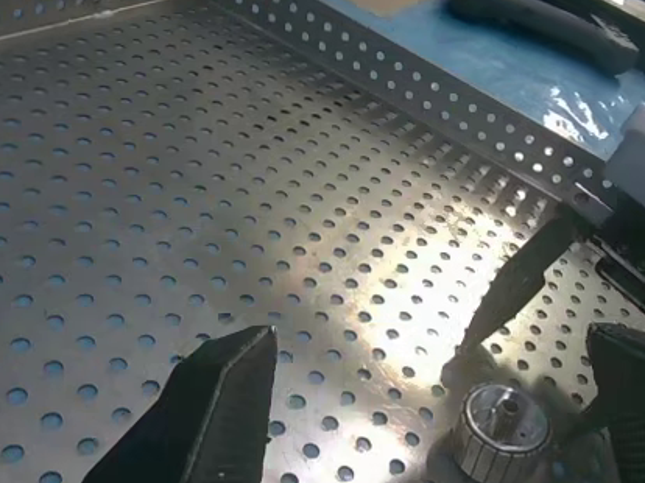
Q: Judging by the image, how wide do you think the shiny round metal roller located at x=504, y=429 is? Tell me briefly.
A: The shiny round metal roller located at x=504, y=429 measures 3.2 centimetres across.
